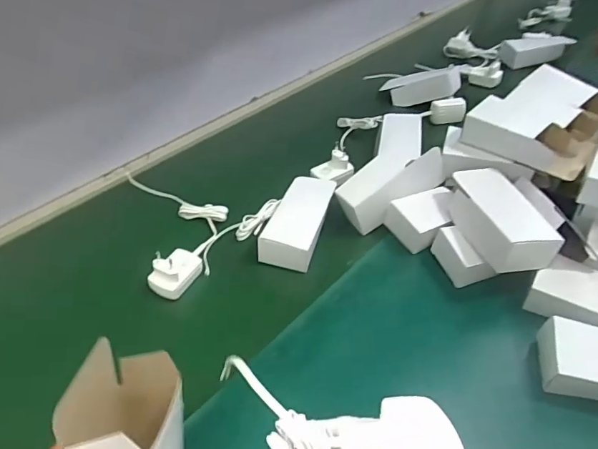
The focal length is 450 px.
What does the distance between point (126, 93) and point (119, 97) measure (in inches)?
0.62

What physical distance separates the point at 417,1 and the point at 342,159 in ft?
2.960

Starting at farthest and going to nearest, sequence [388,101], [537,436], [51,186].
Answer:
[388,101] → [51,186] → [537,436]

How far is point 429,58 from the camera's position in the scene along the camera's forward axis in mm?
1169

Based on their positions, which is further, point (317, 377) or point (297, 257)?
point (297, 257)

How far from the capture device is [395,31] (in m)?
1.209

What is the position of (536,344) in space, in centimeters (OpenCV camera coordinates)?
(24.8, 12.5, 46.5)

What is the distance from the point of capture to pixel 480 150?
59.1 cm

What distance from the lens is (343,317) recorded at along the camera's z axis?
1.653ft

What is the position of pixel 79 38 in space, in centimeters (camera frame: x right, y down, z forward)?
(-35.0, -29.7, 71.4)

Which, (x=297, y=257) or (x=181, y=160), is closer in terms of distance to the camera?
(x=297, y=257)

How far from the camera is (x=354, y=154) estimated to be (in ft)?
2.580

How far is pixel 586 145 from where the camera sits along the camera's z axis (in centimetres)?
57.9

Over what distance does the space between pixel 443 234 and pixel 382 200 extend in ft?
0.289

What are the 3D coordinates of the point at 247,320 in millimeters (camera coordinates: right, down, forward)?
(-63, 118, 547)

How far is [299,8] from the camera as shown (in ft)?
3.214

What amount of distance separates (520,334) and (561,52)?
0.821 meters

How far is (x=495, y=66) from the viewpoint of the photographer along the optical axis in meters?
0.936

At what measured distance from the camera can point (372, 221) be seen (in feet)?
1.961

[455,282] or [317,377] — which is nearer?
[317,377]

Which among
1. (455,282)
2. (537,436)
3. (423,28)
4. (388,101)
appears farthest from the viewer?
(423,28)

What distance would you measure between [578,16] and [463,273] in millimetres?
1199

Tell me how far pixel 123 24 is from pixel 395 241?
1.912 feet
